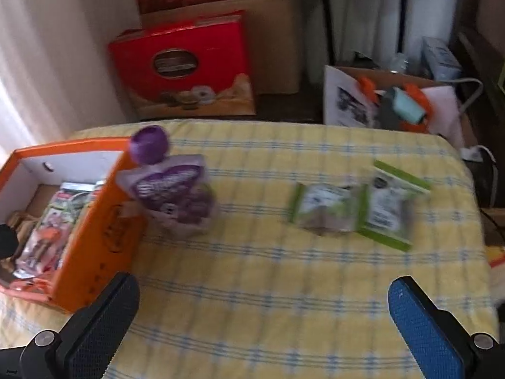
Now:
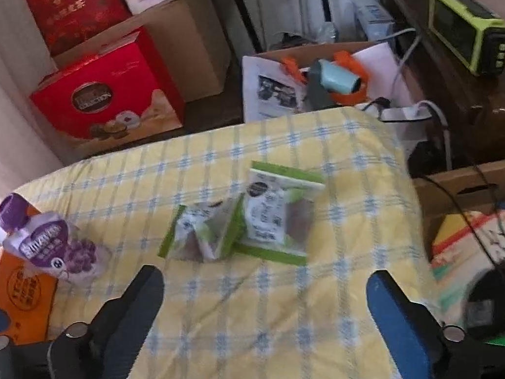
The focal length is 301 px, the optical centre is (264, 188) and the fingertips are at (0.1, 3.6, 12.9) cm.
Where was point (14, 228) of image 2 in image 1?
[143, 162]
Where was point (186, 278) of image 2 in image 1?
[305, 246]
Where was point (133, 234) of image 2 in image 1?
[244, 199]
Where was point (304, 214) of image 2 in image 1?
[411, 212]
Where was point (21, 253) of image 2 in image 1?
[134, 190]
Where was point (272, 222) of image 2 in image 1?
[391, 212]
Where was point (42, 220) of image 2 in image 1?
[179, 162]
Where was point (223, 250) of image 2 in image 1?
[354, 226]
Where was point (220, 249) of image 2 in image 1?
[352, 225]
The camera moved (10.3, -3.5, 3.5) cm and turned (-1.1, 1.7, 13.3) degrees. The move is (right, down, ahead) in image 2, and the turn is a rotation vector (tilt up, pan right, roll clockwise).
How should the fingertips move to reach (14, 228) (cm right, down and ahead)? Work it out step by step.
Match in image 1: (143, 162)
Lens distortion: too large to triangulate
Depth by eye ≈ 17.3 cm
Right of the camera ≈ -19.5 cm
Down from the camera ≈ 3.1 cm
From the fingertips = (right, down, depth) - fingertips = (-19.5, 3.1, 17.3) - (0.1, 3.6, 12.9) = (-19.6, -0.5, 4.4) cm
Between the fingers? no
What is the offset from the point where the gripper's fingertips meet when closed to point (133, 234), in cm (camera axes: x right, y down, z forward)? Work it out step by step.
Match in image 1: (244, 199)
Lens distortion: too large to triangulate
Depth by eye ≈ 27.6 cm
Right of the camera ≈ -13.0 cm
Down from the camera ≈ 4.6 cm
From the fingertips = (right, down, depth) - fingertips = (-13.0, 4.6, 27.6) - (0.1, 3.6, 12.9) = (-13.1, 1.0, 14.7) cm
Between the fingers? no
